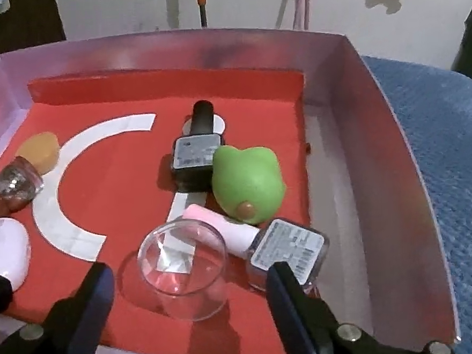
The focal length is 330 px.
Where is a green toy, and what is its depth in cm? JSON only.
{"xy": [248, 186], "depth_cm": 16.2}
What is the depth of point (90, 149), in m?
0.251
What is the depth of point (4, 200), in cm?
20.0
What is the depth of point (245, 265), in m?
0.154
